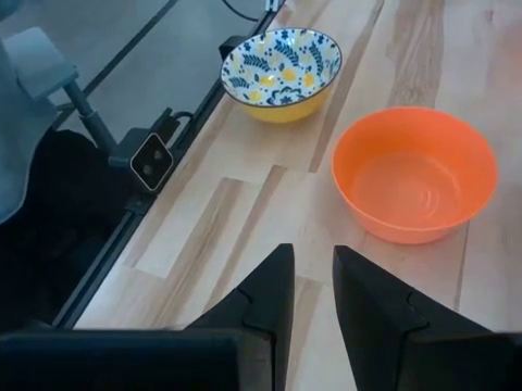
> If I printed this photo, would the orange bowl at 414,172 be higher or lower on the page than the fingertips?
higher
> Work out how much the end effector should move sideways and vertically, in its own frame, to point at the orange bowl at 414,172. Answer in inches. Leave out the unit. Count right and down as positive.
(4.2, 1.2)
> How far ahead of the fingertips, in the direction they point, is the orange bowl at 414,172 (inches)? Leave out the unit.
7.9
